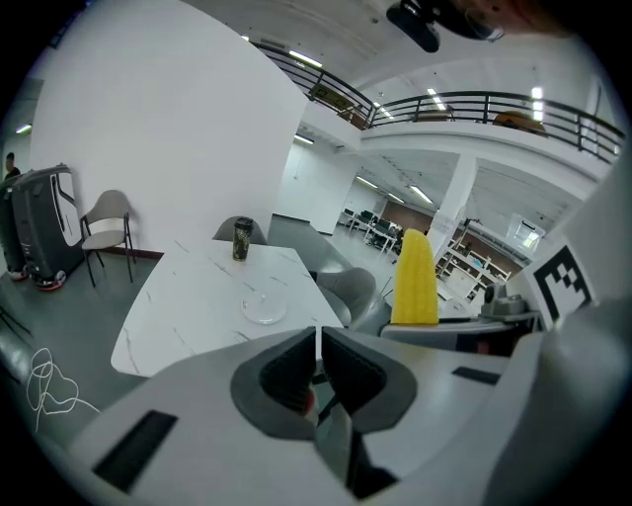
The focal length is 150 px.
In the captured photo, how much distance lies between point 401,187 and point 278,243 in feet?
15.21

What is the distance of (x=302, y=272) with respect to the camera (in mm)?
762

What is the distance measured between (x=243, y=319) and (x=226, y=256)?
1.197 ft

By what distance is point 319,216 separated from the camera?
474.1 centimetres

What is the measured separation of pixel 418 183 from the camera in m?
3.85

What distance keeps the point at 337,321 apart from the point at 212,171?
1578 mm

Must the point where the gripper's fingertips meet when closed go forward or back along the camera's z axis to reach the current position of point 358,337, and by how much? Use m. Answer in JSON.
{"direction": "back", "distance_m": 0.027}

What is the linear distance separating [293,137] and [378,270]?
11.061ft

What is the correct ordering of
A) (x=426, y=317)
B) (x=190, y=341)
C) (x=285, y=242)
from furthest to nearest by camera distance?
(x=285, y=242) → (x=190, y=341) → (x=426, y=317)

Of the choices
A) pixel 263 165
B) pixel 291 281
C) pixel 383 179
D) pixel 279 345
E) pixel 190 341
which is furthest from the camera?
pixel 383 179

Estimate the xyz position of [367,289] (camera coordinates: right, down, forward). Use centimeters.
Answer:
(30.1, 20.7, 83.1)

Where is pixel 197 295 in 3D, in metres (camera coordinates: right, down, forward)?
(-0.387, 0.138, 0.402)

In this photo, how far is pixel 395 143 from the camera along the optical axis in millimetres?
2158

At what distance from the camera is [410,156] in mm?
2296

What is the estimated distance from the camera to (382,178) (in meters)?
4.65

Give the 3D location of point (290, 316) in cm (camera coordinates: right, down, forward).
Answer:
(-8.6, 21.5, 48.0)

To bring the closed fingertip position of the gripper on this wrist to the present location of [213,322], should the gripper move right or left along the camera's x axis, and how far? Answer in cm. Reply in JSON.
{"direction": "left", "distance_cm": 29.8}

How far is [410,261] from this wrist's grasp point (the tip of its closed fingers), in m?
0.09

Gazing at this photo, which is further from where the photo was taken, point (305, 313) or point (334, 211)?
point (334, 211)

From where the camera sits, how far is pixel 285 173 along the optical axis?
3.80 m

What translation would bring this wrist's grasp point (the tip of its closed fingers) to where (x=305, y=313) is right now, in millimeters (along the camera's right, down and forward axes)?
(-45, 164, 405)

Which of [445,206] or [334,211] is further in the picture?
[334,211]

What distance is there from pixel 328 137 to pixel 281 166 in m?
2.43

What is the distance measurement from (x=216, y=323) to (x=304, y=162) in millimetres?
4415

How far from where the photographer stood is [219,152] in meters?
1.07

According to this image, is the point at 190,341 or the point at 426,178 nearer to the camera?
the point at 190,341

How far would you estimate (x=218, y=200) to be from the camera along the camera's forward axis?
1.27 metres
